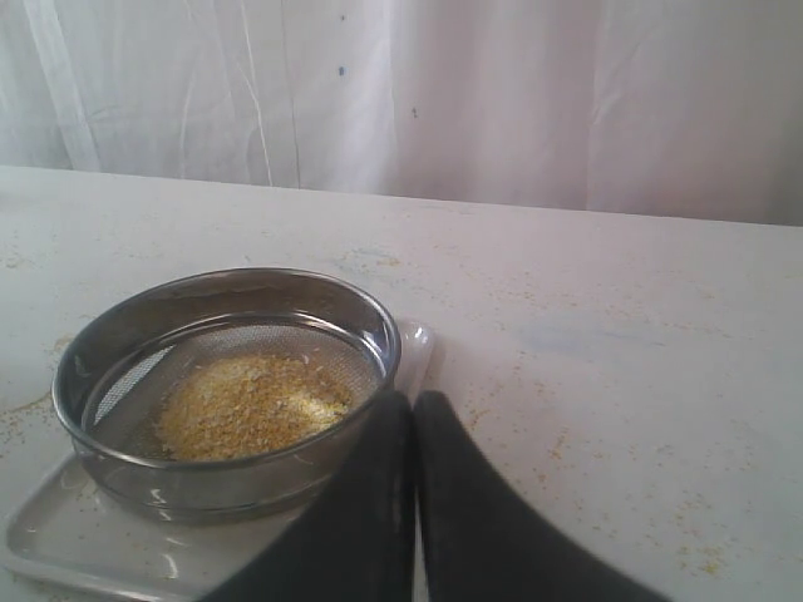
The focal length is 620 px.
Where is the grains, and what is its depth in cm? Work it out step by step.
Location: (252, 404)
Opposite edges: (155, 425), (345, 384)
Size in the image = √((345 − 155)² + (425 − 384)²) = 194 px
True size ≈ 12.3 cm
Distance from the camera = focal length × true size / size in the image = 620 × 12.3 / 194 = 39.3 cm
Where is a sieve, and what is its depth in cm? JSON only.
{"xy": [227, 364], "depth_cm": 43.7}
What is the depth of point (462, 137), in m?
0.782
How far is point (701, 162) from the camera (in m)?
0.714
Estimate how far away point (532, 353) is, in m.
0.468
